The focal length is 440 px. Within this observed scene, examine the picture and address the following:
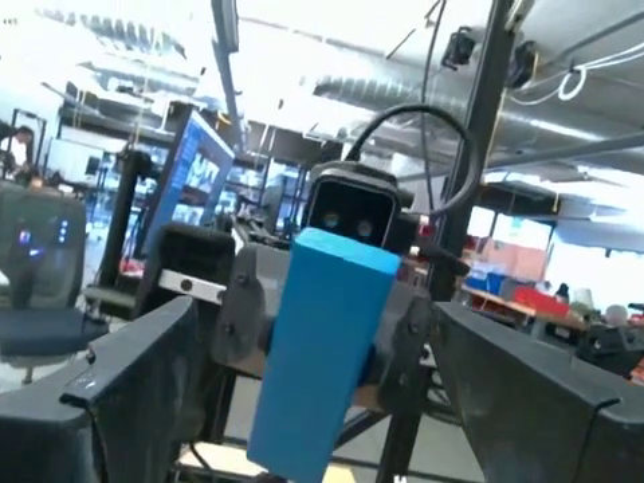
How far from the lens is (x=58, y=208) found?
7.272 feet

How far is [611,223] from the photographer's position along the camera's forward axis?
5.24 meters

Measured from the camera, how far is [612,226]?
5.23m

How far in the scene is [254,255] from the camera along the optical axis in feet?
0.67

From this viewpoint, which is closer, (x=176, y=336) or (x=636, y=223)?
(x=176, y=336)

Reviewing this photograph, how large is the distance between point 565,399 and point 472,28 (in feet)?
13.25

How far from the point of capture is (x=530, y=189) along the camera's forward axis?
5536 millimetres

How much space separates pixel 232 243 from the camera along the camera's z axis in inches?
8.80

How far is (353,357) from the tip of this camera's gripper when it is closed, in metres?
0.03

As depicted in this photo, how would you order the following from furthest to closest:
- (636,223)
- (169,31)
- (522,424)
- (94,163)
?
(636,223), (94,163), (169,31), (522,424)

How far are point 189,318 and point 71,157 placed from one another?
5209 millimetres

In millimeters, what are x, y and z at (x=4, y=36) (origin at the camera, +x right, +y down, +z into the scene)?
(-3158, -2041, 4030)

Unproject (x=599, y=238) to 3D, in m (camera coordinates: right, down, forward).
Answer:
(3.164, -0.037, 5.264)

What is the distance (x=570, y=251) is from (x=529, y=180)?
96.6 cm

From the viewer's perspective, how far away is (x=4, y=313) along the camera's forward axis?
1975 mm

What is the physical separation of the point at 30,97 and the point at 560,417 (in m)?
5.52

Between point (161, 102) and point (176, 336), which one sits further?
point (161, 102)

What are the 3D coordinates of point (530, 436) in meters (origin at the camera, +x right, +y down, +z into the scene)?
(0.033, 0.031, 0.072)

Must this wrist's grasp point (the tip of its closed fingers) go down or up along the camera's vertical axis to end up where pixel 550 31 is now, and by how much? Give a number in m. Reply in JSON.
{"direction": "up", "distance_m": 1.585}

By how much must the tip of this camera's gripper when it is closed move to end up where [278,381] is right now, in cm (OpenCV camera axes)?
(-1.4, 2.5, 2.7)

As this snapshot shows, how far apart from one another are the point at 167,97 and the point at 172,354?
530.5 centimetres

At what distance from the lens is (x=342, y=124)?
16.762 ft

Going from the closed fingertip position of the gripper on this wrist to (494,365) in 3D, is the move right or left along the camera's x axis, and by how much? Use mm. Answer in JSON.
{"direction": "right", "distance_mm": 31}

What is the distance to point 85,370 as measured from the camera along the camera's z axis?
0.07 meters

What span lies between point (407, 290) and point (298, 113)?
512.9cm

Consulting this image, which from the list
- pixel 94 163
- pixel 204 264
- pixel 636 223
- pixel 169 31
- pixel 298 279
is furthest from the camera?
pixel 636 223
